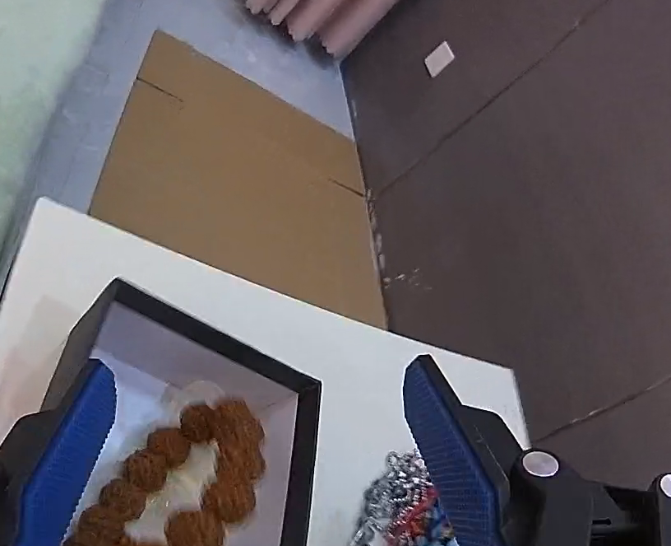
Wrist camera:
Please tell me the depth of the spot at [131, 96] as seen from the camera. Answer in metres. ~0.965 m
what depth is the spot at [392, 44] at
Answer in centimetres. ~154.7 cm
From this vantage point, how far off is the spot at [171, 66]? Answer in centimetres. ~110.7 cm
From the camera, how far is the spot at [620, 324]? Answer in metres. ~0.745 m
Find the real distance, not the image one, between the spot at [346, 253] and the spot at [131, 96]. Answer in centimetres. ~60.6 cm
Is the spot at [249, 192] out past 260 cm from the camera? no
